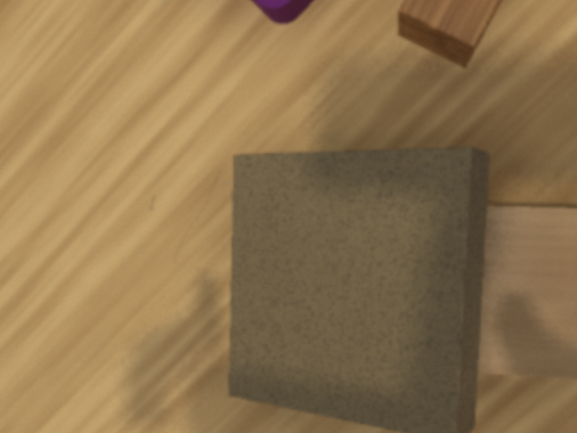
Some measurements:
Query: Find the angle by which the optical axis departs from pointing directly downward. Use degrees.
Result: 10 deg
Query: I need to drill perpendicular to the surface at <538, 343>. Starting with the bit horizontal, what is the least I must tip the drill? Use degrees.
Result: 90 deg
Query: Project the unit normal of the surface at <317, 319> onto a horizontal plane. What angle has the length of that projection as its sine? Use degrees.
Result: 23 deg
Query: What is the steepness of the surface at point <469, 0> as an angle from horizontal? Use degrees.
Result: 0 deg
